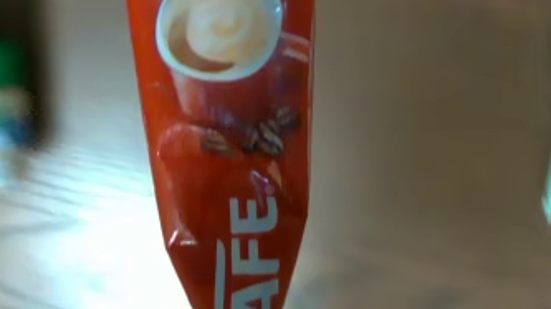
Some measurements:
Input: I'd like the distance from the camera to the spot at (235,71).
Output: I'd estimate 74 millimetres.
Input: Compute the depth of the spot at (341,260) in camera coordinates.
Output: Estimated at 368 millimetres.
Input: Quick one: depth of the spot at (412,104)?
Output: Roughly 339 millimetres.
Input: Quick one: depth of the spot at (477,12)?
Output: Its depth is about 325 millimetres.
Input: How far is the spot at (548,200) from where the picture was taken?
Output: It's roughly 356 millimetres from the lens.
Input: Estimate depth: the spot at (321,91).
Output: About 336 millimetres from the camera.
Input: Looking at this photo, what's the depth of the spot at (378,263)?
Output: The camera is 369 millimetres from the spot at (378,263).
